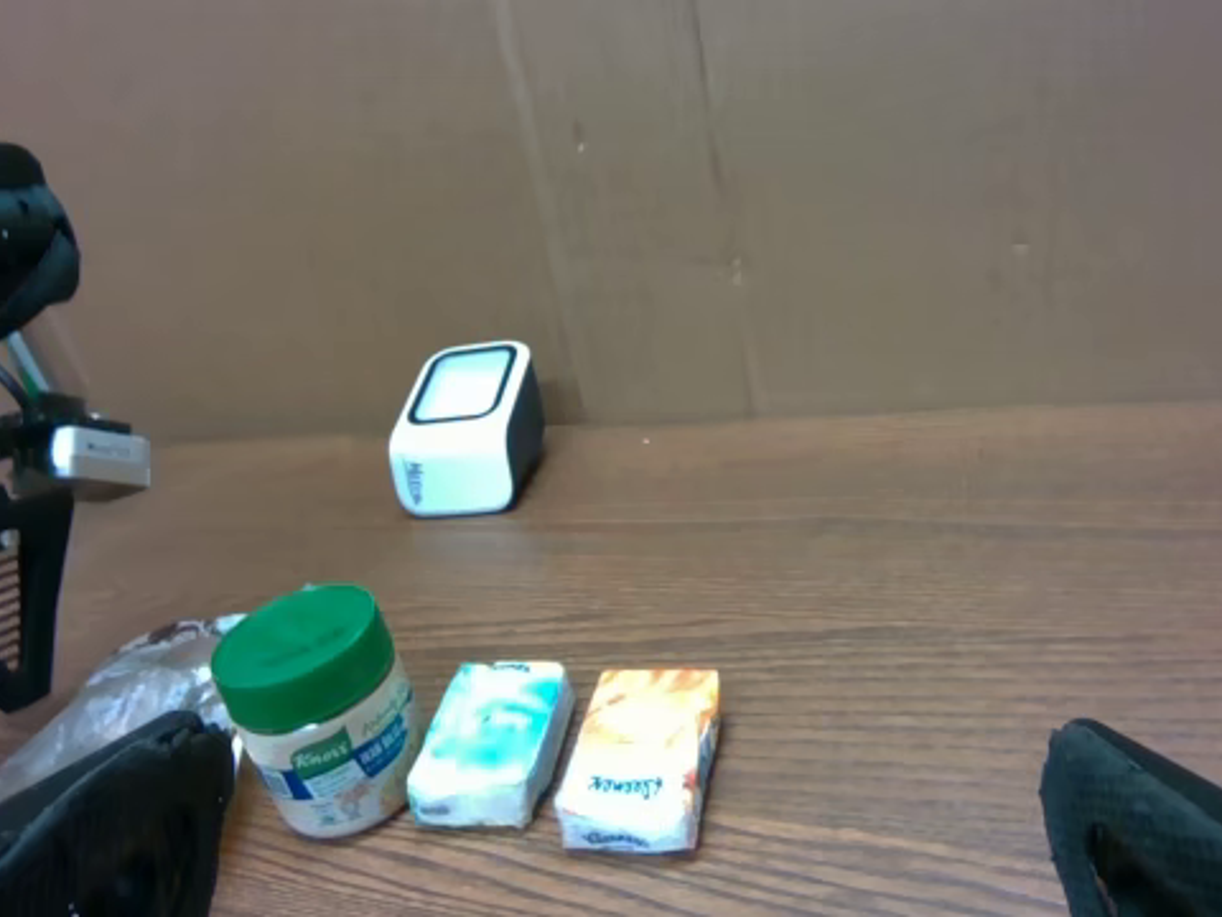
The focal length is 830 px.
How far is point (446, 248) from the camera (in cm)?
68.0
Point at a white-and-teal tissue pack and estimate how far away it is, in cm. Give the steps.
Pixel: (482, 775)
Endpoints: (464, 826), (518, 662)
Size in pixels = √((518 − 464)² + (826 − 662)²) = 173 px
Actual size ≈ 7.3 cm
Distance from the camera = focal length × actual size / size in pixels = 830 × 7.3 / 173 = 35.0 cm
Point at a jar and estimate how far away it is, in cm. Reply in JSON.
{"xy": [306, 663], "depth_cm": 31.0}
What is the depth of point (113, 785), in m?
0.07
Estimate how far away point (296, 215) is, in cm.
71.4
